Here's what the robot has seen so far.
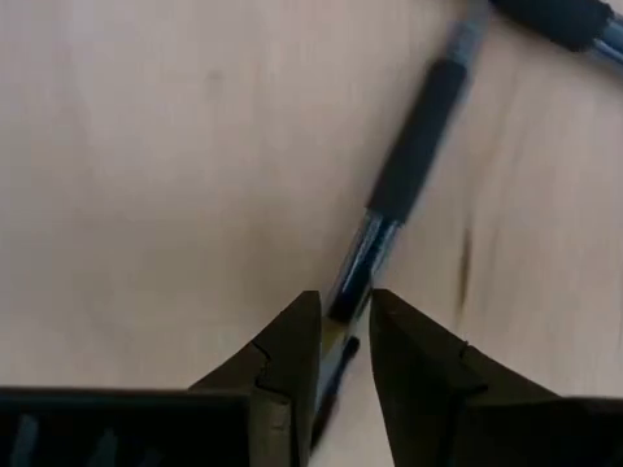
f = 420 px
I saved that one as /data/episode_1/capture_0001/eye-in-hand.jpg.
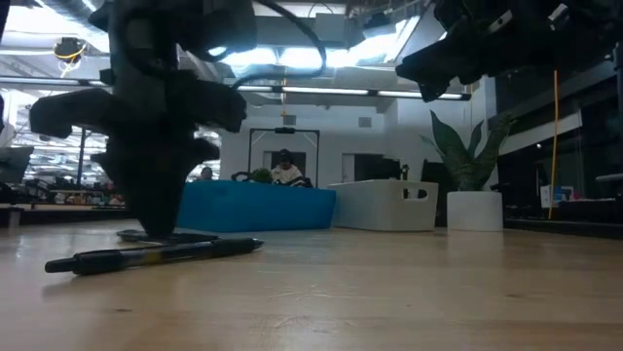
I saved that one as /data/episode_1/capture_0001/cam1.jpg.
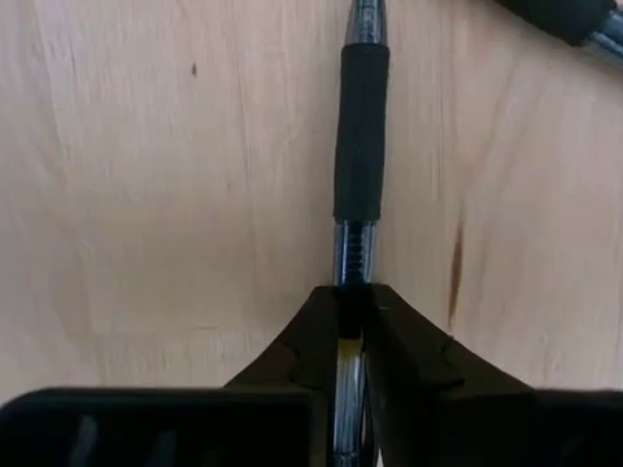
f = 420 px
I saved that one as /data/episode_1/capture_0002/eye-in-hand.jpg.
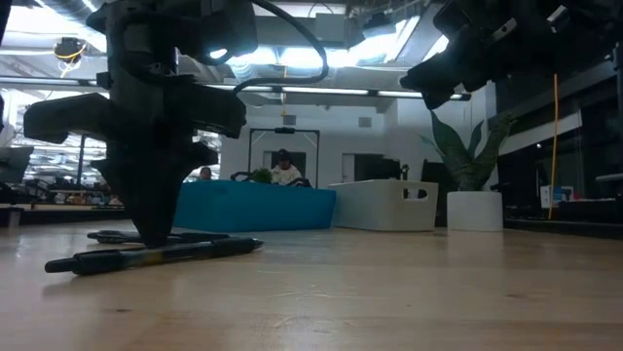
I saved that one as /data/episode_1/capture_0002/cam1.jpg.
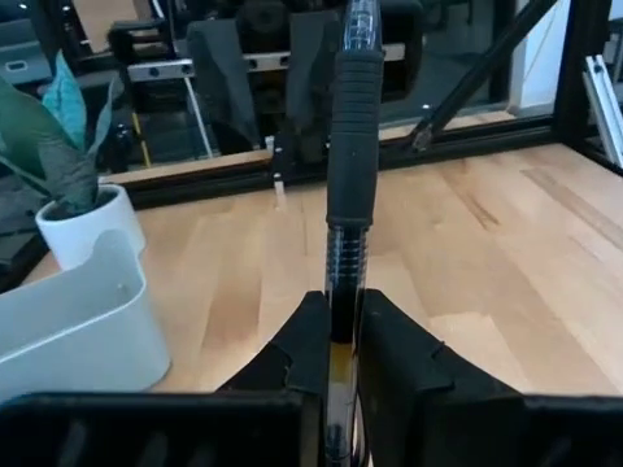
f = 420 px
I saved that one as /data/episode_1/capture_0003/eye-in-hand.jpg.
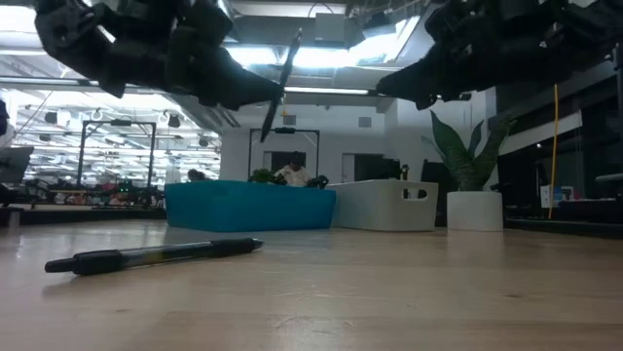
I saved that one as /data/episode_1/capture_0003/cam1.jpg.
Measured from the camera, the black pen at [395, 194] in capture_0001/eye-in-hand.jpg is 10.7 centimeters away.
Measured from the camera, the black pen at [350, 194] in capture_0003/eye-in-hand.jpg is 8.9 centimeters away.
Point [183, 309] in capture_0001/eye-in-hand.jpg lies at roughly 11.6 centimeters from the camera.
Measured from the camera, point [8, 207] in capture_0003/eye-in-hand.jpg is 274.1 centimeters away.
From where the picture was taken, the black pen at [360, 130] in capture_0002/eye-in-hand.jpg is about 8.7 centimeters away.
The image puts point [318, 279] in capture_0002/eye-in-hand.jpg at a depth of 10.0 centimeters.
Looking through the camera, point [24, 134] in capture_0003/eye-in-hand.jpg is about 37.0 centimeters away.
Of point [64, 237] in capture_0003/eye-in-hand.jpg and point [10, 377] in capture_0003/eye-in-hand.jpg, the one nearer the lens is point [10, 377] in capture_0003/eye-in-hand.jpg.
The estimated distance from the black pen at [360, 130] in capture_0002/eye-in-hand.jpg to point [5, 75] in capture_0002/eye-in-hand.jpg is 7.9 centimeters.
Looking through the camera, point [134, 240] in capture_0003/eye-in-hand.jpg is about 48.9 centimeters away.
